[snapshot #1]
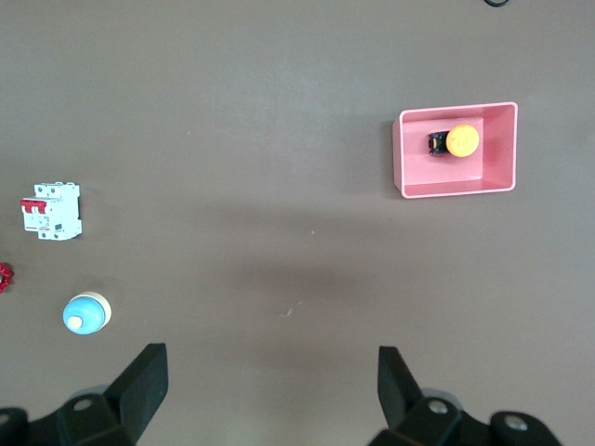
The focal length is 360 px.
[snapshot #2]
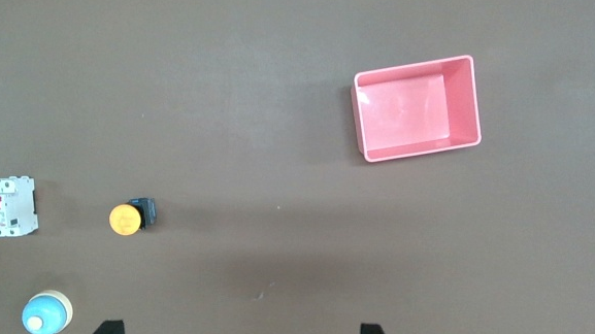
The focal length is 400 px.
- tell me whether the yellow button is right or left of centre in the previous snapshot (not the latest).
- Right.
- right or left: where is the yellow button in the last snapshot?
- Left.
